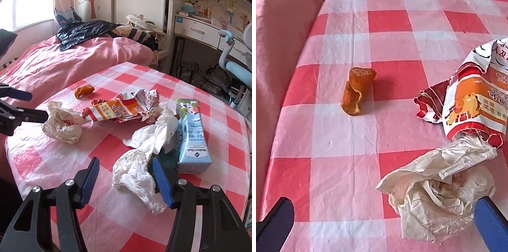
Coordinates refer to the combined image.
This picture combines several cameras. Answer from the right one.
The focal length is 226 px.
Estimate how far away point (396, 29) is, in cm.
25.9
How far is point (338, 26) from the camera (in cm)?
26.1
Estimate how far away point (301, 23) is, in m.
0.261
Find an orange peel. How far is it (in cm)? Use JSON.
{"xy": [357, 85], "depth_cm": 19.2}
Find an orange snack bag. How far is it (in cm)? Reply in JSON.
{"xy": [480, 96], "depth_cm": 16.7}
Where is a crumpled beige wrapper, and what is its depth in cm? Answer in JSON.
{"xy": [436, 191], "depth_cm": 13.2}
